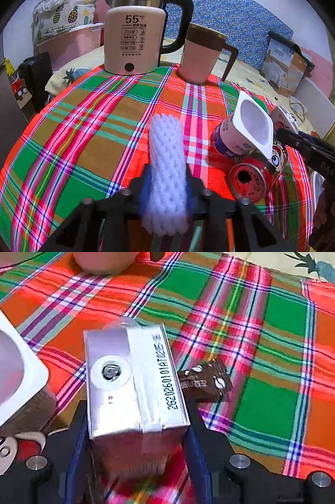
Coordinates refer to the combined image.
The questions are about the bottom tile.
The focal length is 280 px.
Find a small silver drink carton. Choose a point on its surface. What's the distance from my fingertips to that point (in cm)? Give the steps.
Where the fingertips would meet: at (134, 417), depth ~ 12.9 cm
Small silver drink carton: at (134, 389), depth ~ 11.1 cm
Ahead = object depth - fingertip depth = 11.1 - 12.9 = -1.8 cm
Right of the fingertips ~ 0.0 cm
Down from the fingertips ~ -1.7 cm
Straight-line distance = sqrt(ahead**2 + right**2 + down**2) = sqrt((-1.8)**2 + 0.0**2 + (-1.7)**2) = 2.5 cm
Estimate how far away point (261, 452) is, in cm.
15.4
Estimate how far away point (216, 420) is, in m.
0.173
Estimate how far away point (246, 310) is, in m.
0.247
